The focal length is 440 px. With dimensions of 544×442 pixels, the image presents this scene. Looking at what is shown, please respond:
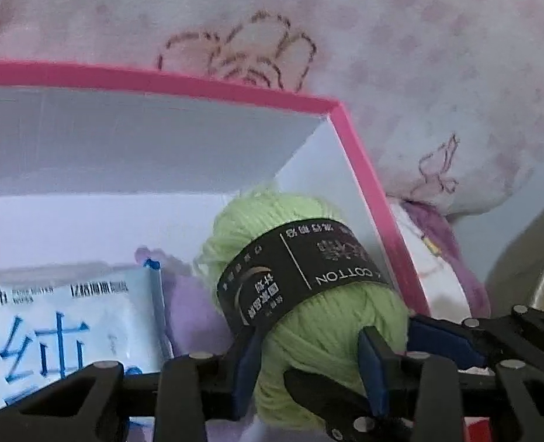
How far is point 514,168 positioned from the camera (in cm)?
39.9

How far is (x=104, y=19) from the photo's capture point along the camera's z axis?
0.567 ft

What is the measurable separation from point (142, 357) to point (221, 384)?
0.089 metres

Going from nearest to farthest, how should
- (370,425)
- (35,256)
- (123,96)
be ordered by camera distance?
(370,425) → (123,96) → (35,256)

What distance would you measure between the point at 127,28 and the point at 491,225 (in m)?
0.798

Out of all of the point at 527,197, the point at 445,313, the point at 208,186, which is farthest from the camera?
the point at 527,197

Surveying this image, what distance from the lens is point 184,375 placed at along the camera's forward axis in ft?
0.303

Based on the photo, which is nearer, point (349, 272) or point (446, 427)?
point (446, 427)

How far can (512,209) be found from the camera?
2.471 ft

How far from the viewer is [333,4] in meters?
0.214

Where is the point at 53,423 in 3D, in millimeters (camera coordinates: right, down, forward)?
(-40, 35, 65)

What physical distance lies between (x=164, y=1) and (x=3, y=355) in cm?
16.7

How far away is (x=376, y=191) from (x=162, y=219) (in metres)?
0.135

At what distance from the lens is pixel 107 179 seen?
24.8cm

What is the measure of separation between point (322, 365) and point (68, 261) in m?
0.161

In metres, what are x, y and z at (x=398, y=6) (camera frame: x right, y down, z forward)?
(0.071, -0.125, 0.224)

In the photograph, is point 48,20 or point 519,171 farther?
point 519,171

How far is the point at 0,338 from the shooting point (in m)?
0.149

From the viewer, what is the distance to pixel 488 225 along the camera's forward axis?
2.621ft

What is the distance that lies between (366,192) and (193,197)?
4.75 inches

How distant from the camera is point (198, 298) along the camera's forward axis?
225mm

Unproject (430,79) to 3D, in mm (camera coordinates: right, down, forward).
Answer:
(108, -99, 278)

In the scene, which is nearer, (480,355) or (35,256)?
(480,355)
